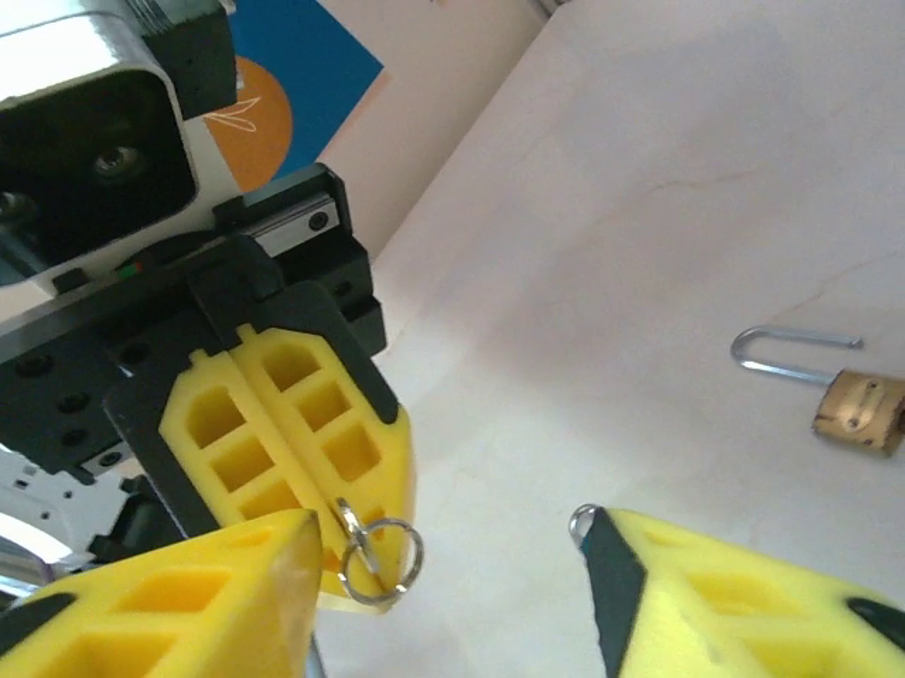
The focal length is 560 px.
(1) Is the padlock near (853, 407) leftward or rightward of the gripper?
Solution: right
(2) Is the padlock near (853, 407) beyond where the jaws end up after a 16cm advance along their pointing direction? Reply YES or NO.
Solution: NO
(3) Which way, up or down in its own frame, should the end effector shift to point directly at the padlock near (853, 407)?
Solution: down
